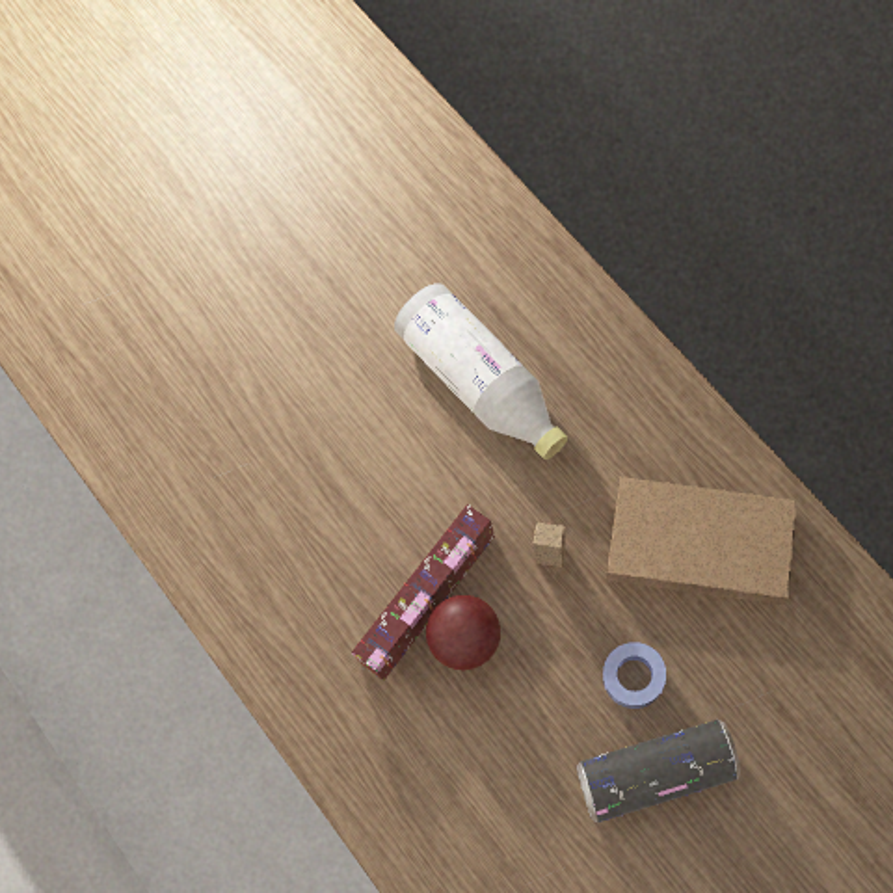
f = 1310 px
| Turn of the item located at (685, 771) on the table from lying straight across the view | 15° |
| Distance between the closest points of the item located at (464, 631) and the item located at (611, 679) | 9.6cm |
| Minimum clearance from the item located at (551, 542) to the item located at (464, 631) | 6.3cm |
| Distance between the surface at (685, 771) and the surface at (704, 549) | 20.3cm |
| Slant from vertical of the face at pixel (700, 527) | 90° |
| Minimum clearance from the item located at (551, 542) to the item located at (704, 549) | 4.2cm |
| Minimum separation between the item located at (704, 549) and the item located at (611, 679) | 5.7cm |
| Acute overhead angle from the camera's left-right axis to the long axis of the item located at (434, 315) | 49° |
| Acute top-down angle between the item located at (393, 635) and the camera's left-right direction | 52° |
